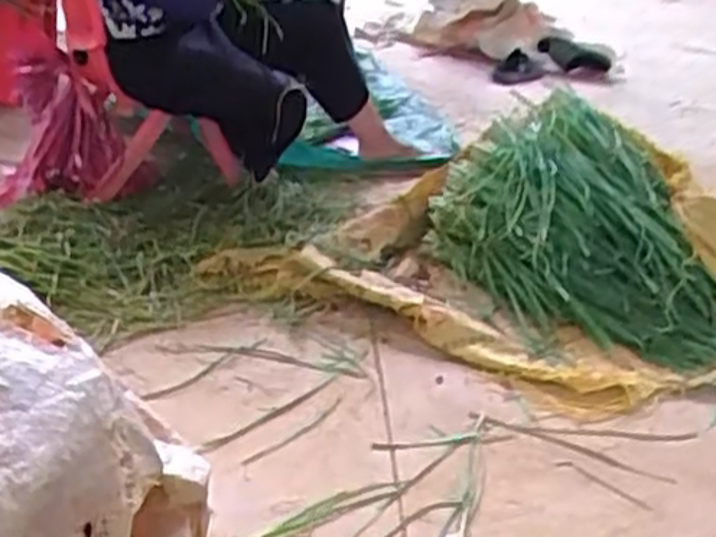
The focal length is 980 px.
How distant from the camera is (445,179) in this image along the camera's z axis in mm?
1996

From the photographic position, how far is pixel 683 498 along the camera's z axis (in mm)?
1346

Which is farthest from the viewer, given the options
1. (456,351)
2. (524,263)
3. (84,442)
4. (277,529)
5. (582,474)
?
(524,263)

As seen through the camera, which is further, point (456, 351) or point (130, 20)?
point (130, 20)

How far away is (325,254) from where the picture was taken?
1835 millimetres

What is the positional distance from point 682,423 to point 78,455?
3.442 feet

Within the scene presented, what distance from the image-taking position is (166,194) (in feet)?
6.963

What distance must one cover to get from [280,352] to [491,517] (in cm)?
46.2

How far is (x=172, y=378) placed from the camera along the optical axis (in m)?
1.554

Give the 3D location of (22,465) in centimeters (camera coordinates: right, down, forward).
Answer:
(-22.6, 13.3, 64.4)

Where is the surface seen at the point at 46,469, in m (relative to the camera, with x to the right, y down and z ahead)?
(-0.214, 0.139, 0.660)

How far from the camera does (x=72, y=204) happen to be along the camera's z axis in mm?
1991

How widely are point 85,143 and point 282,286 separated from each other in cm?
72.6

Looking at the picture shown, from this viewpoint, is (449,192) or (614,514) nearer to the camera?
(614,514)

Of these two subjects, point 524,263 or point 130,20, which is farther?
point 130,20

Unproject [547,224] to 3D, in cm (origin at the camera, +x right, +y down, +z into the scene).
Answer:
(36.0, -8.4, 189.6)

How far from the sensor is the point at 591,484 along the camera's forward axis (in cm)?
134.4

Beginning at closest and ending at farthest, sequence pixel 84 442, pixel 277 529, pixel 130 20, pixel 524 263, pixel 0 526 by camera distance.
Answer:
pixel 0 526 → pixel 84 442 → pixel 277 529 → pixel 524 263 → pixel 130 20

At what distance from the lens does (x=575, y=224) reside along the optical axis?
1797 millimetres

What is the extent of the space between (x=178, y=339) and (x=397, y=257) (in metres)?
0.507

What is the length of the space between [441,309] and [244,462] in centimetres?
54.9

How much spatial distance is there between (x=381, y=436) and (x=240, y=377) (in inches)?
9.86

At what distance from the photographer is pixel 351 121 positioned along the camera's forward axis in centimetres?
254.6
